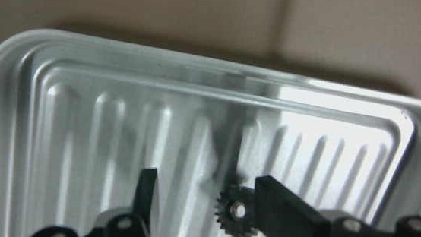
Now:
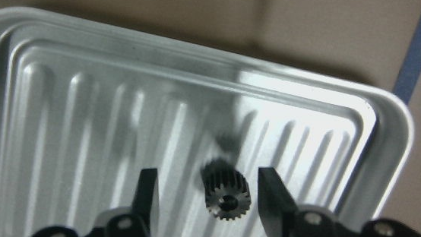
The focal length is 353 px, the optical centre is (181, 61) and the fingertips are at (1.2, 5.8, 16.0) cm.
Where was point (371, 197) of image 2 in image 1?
[410, 210]
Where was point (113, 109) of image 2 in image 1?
[140, 127]
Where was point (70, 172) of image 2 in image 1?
[97, 192]
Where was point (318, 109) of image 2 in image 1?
[353, 121]
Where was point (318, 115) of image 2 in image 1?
[353, 127]
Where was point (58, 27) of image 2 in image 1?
[80, 47]
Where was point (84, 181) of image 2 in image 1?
[112, 201]
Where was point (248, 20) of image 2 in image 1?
[271, 32]
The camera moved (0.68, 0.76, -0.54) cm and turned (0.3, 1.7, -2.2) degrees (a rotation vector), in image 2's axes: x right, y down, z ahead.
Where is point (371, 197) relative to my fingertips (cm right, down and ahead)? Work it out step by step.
Match in image 1: (410, 210)
Lens distortion: small
With the camera's turn undone = (410, 210) rotated by (-0.3, -1.7, 2.2) degrees = (390, 218)
Disparity in y = 218 − 197 = 21 px
Pixels from centre = 218 − 61 = 157 px
Depth = (focal length × move down − pixels from centre × move ahead) ÷ disparity = (353 × 0.76 − 157 × (-0.54)) ÷ 21 = (268.28 − (-84.78)) ÷ 21 = 353.06 ÷ 21 = 16.8 cm
Right of the camera = (x − centre x) × depth ÷ focal length = (371 − 181) × 16.8 ÷ 353 = 9.0 cm
Down from the camera = (y − centre y) × depth ÷ focal length = (197 − 61) × 16.8 ÷ 353 = 6.5 cm
From the fingertips = (right, down, depth) − fingertips = (9.0, 6.5, 16.8) − (1.2, 5.8, 16.0) = (7.8, 0.7, 0.8) cm
Is that point where the fingertips would close? no
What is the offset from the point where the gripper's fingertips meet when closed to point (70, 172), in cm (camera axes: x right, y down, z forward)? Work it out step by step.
Match in image 1: (97, 192)
Lens distortion: small
With the camera's turn undone = (97, 192) rotated by (-0.3, -1.7, 2.2) degrees = (81, 192)
Disparity in y = 192 − 172 = 20 px
Pixels from centre = 192 − 61 = 131 px
Depth = (focal length × move down − pixels from centre × move ahead) ÷ disparity = (353 × 0.76 − 131 × (-0.54)) ÷ 20 = (268.28 − (-70.74)) ÷ 20 = 339.02 ÷ 20 = 17.0 cm
Right of the camera = (x − centre x) × depth ÷ focal length = (70 − 181) × 17.0 ÷ 353 = -5.3 cm
Down from the camera = (y − centre y) × depth ÷ focal length = (172 − 61) × 17.0 ÷ 353 = 5.3 cm
From the fingertips = (right, down, depth) − fingertips = (-5.3, 5.3, 17.0) − (1.2, 5.8, 16.0) = (-6.5, -0.5, 1.0) cm
Is that point where the fingertips would close? no
